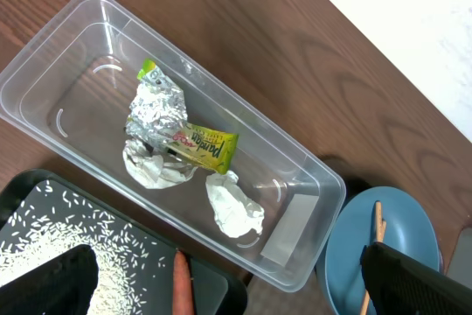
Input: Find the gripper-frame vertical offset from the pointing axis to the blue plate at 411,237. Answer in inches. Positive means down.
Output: 8.8
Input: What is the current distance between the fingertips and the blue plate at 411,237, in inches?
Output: 17.4
